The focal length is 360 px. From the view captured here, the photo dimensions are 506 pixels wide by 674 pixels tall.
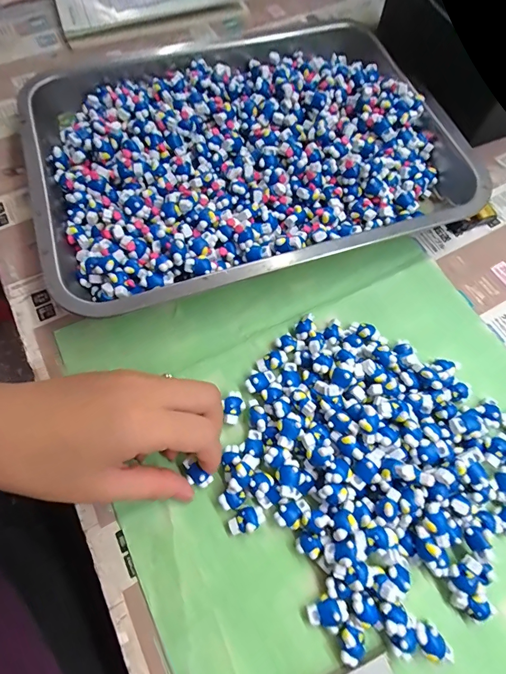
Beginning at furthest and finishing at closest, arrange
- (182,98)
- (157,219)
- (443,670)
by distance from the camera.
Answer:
(182,98)
(157,219)
(443,670)

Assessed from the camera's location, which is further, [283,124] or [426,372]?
[283,124]

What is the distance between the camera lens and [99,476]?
7.26 inches

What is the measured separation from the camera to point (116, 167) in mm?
276

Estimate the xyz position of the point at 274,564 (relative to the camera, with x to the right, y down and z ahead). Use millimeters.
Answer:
(13, 135, 213)

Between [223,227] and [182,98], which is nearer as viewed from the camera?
[223,227]

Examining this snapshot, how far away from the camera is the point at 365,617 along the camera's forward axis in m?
0.196

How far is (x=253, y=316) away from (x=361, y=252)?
0.357 ft

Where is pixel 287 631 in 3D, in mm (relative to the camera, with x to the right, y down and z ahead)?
(19, 165, 201)

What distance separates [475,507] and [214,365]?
0.626 feet

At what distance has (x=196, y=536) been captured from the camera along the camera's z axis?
219mm

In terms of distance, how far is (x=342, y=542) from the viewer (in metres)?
0.200

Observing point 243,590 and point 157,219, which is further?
point 157,219

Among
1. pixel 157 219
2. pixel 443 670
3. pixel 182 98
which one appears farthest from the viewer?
pixel 182 98

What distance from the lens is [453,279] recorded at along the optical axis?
11.78 inches

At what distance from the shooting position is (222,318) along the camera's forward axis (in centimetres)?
27.7

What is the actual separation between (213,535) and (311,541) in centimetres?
5.9

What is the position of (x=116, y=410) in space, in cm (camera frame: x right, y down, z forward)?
(-6.6, 3.5, 17.3)

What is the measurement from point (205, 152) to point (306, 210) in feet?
0.319

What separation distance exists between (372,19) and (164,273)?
402 mm

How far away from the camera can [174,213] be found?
0.267 m

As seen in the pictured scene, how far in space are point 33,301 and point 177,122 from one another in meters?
0.184

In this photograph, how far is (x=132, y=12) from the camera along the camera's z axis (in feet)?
1.209
